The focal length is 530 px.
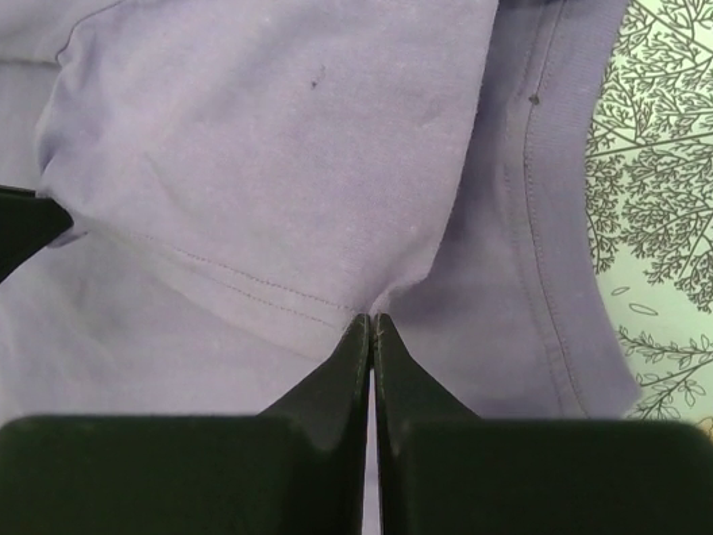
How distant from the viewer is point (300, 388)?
9.4cm

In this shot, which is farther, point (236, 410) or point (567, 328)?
point (236, 410)

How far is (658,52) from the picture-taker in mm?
155

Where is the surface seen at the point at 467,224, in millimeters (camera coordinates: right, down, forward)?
(41, -16, 192)

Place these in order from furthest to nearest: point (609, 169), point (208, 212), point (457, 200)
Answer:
point (208, 212) → point (457, 200) → point (609, 169)

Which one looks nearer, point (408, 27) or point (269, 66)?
point (408, 27)

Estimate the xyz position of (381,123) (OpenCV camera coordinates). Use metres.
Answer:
(0.009, -0.050, 0.185)

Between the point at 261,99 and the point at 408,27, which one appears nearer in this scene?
the point at 408,27

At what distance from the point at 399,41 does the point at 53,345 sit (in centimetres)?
25.6

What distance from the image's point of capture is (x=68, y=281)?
11.30 inches

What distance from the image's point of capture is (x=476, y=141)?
0.599 feet

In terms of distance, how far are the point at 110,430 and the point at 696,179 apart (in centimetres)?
17.8

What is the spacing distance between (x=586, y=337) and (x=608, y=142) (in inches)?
2.60

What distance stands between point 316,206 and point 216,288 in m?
0.06

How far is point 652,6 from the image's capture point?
15.2cm

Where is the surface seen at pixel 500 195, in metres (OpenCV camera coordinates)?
(0.051, -0.025, 0.185)

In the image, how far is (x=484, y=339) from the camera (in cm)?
19.8

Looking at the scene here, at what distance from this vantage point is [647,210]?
6.56 inches

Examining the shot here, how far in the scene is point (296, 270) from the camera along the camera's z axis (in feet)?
0.67

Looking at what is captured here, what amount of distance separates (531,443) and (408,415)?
48mm

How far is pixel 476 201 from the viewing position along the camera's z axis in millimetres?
189

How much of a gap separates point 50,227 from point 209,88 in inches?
3.41

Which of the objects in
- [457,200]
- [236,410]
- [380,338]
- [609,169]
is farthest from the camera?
[236,410]
